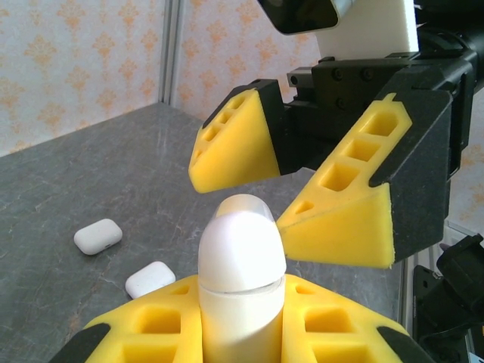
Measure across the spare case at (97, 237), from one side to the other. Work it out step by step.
Real size ≈ 4.3 cm
Opposite edges: (91, 224), (104, 250)
Size in pixels = sqrt((104 - 91)^2 + (250 - 224)^2) = 29 px
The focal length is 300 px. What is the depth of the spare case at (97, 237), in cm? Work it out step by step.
Distance = focal length * real size / size in pixels = 300 * 4.3 / 29 = 44.5 cm
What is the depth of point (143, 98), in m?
0.83
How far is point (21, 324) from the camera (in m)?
0.32
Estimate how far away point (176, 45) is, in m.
0.80
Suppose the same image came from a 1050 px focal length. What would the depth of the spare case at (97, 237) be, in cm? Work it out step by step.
Distance = focal length * real size / size in pixels = 1050 * 4.3 / 29 = 155.7 cm
